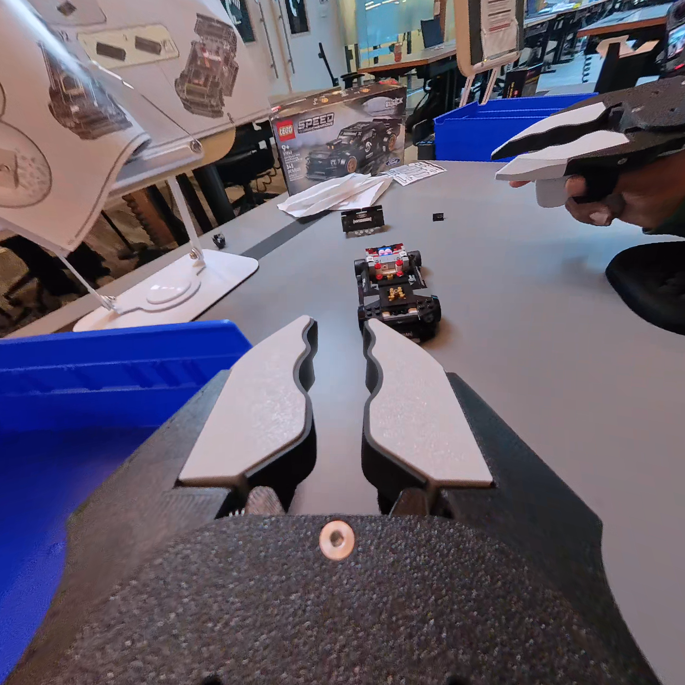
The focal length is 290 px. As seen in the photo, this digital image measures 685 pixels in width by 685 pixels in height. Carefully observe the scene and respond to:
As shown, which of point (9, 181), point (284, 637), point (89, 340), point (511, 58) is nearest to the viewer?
point (284, 637)

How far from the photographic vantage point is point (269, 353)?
3.96 inches

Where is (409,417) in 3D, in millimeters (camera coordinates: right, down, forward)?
(18, 20, 77)

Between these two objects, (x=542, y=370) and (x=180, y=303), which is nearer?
(x=542, y=370)

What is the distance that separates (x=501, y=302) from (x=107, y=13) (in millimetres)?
459

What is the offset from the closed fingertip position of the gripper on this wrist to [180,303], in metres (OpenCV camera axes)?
(-0.216, -0.042, 0.242)

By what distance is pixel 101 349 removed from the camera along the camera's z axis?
0.194m

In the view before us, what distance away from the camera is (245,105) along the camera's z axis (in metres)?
0.348

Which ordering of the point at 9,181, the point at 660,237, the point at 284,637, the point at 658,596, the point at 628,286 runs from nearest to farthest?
the point at 284,637, the point at 658,596, the point at 9,181, the point at 628,286, the point at 660,237

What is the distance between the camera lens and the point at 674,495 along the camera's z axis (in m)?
0.163

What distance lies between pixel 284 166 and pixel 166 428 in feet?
2.061

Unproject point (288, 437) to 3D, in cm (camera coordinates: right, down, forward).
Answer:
(-1.3, 2.4, 7.1)

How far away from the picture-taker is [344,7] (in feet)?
15.303

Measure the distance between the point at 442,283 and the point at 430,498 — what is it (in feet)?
0.994

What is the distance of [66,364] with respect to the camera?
20.7 centimetres

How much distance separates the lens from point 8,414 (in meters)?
0.254

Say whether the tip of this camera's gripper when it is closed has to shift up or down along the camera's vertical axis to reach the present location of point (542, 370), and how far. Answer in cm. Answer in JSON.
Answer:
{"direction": "down", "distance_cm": 3.2}

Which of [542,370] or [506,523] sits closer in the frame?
[506,523]

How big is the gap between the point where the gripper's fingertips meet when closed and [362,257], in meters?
0.283

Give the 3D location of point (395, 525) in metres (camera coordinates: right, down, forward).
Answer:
(0.009, 0.032, 0.051)

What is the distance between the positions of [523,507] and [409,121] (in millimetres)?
4847

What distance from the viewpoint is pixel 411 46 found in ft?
15.328

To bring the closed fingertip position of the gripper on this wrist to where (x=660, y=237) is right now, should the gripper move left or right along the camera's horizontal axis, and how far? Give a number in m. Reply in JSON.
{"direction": "right", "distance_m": 0.359}

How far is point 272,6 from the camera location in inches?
157.88

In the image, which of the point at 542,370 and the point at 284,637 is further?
the point at 542,370

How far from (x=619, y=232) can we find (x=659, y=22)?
99.55 inches

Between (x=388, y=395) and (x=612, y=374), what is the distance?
0.237 m
